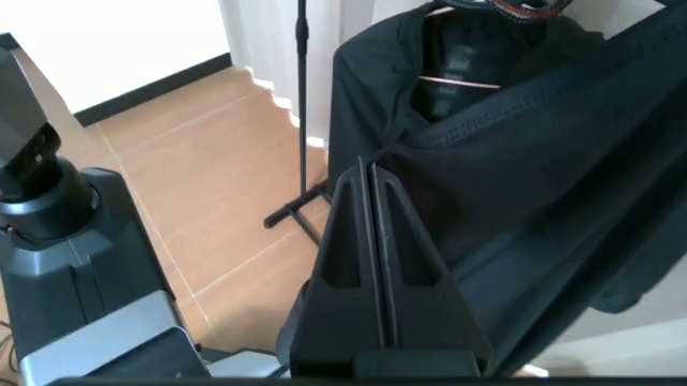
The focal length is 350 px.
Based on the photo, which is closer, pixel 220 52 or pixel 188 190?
pixel 188 190

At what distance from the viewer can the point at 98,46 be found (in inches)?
58.86

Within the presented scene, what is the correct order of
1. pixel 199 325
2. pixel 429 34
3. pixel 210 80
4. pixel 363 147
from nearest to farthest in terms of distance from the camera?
1. pixel 429 34
2. pixel 363 147
3. pixel 199 325
4. pixel 210 80

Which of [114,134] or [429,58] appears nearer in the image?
[429,58]

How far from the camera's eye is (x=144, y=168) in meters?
1.545

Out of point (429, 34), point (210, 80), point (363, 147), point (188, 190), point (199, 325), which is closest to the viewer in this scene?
point (429, 34)

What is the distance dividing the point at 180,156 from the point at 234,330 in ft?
2.735

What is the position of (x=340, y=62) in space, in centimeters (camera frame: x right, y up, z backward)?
(-0.1, 20.3, -53.4)

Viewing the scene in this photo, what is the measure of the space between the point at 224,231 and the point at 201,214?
130 mm

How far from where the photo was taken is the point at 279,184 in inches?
60.81

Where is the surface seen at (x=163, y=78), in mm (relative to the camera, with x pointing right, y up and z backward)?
(-902, 592, -1756)

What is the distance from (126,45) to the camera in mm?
1562

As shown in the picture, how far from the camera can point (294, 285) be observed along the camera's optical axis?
1318 millimetres

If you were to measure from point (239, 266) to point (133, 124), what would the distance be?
0.925 metres

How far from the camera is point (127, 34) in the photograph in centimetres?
152.9

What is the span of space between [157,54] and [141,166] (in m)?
0.570

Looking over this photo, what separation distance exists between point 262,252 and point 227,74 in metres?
1.050

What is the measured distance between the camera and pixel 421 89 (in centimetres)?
53.9

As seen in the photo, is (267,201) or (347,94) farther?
(267,201)

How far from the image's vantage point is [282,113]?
176.5 cm

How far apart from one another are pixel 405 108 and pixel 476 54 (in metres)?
0.130

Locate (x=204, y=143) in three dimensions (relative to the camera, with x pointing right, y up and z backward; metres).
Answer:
(-0.643, 0.244, -1.634)

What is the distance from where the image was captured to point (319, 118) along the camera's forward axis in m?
1.460
